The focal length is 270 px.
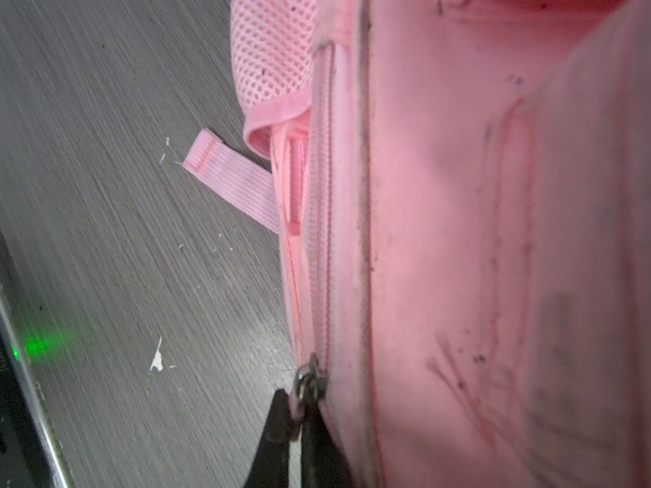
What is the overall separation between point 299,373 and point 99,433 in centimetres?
18.2

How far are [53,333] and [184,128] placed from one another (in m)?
0.166

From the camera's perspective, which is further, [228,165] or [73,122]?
[73,122]

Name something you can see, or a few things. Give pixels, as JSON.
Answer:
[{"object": "pink mesh side pocket", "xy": [272, 63]}, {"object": "student bag", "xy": [471, 253]}]

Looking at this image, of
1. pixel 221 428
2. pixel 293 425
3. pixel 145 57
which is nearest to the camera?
pixel 293 425

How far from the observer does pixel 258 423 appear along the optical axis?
15.0 centimetres

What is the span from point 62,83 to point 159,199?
0.127m

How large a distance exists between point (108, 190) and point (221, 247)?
0.096 m

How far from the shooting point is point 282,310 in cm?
15.0

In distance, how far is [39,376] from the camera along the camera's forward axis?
17.6 cm

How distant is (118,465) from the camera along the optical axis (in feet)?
0.532

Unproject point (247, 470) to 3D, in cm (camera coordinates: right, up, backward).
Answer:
(-4.4, -11.9, -14.9)

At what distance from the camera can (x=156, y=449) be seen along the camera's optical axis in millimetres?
159

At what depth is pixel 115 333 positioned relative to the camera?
0.549 ft

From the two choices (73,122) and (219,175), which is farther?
(73,122)

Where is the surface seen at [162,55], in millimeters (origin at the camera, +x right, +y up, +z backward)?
(-109, 119, -173)

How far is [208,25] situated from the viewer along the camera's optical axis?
0.169 metres

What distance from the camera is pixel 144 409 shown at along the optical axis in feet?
0.530
